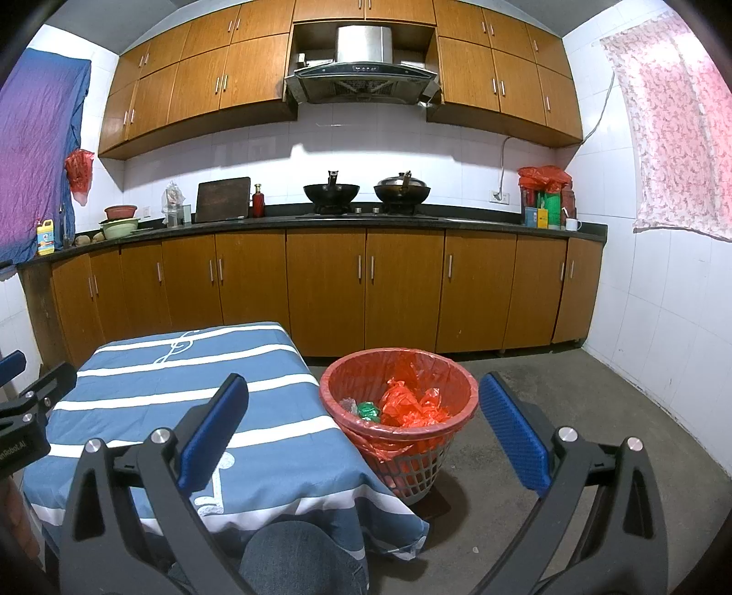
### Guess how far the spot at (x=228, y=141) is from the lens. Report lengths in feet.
5.2 feet.

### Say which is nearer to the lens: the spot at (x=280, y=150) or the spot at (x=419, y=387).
The spot at (x=419, y=387).

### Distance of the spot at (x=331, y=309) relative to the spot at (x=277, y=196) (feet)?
3.0 feet.

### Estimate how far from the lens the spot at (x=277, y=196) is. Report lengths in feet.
5.6 feet.

